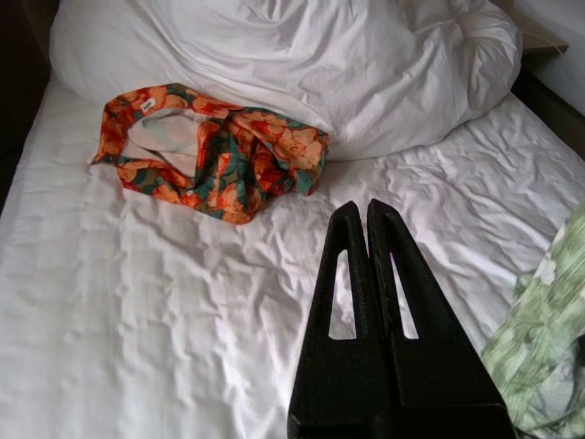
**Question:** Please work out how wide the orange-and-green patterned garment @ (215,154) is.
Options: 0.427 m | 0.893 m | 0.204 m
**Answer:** 0.204 m

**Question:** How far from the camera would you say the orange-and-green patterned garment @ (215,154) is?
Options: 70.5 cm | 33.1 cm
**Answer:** 70.5 cm

